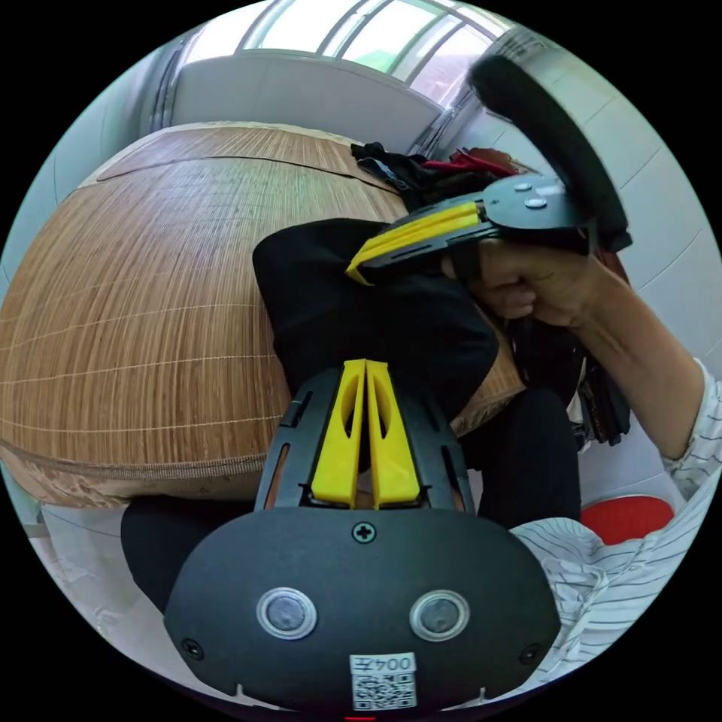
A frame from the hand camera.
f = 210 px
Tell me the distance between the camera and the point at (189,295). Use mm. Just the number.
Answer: 207
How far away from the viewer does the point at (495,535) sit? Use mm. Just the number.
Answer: 42
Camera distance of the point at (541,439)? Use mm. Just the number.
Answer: 345
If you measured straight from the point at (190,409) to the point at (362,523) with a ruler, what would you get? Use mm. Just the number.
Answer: 210
